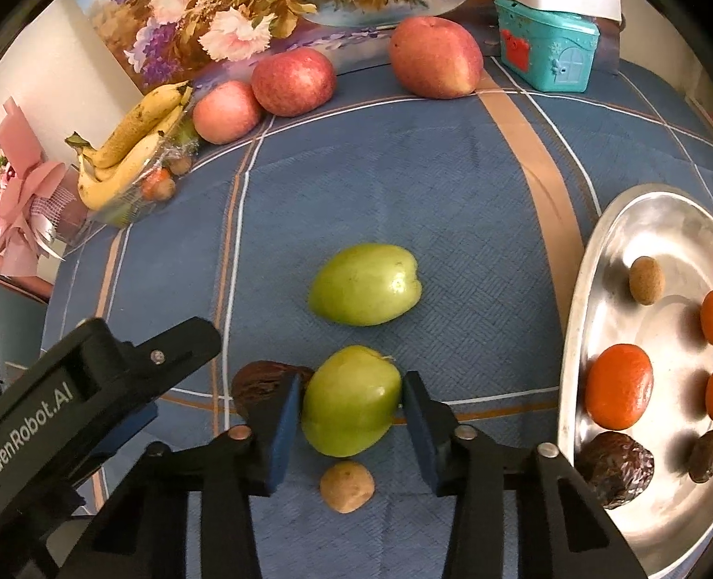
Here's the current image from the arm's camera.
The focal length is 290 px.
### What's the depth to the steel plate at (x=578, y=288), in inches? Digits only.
3.5

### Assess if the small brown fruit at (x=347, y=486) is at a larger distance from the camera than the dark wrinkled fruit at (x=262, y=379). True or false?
false

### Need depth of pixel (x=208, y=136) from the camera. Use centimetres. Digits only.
23.0

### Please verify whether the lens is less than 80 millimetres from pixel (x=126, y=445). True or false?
false

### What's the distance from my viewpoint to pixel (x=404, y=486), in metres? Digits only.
0.110

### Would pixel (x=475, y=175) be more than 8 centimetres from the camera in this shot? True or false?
true

